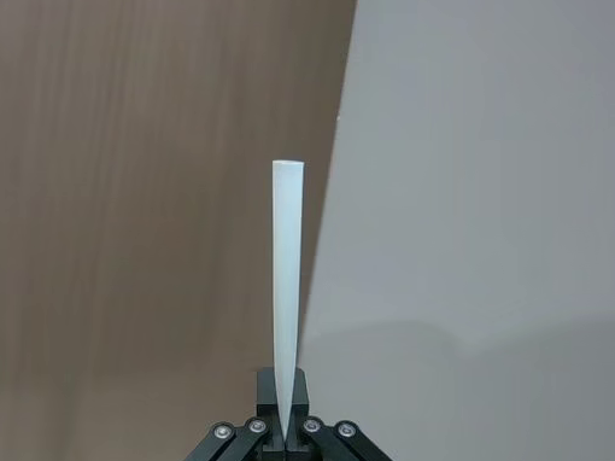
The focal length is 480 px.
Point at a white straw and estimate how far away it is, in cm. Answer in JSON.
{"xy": [288, 171], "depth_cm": 14.2}
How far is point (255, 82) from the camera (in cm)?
55.9
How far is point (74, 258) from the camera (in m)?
0.391
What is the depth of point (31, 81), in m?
0.326
